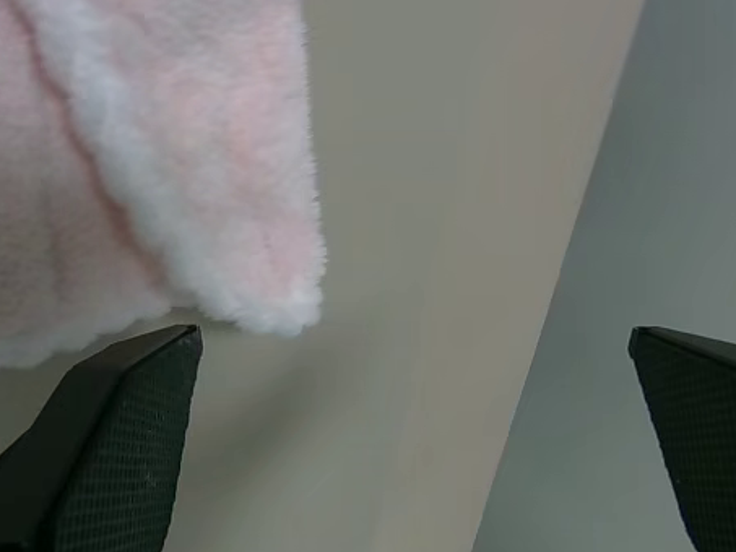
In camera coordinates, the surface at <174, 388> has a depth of 0.09 meters.
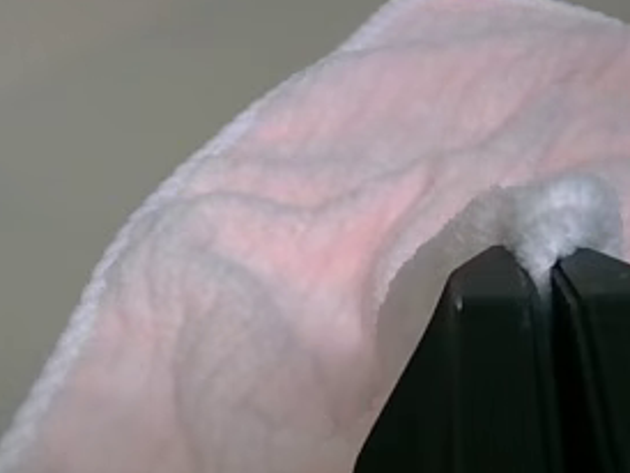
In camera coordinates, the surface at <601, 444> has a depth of 0.06 meters.
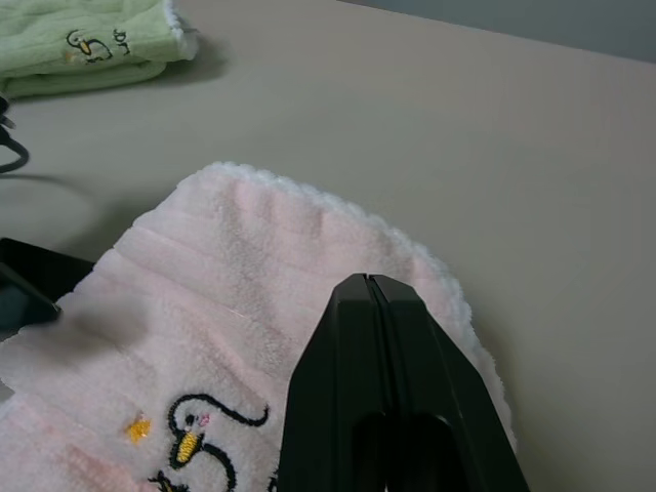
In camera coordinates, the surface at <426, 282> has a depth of 0.13 meters.
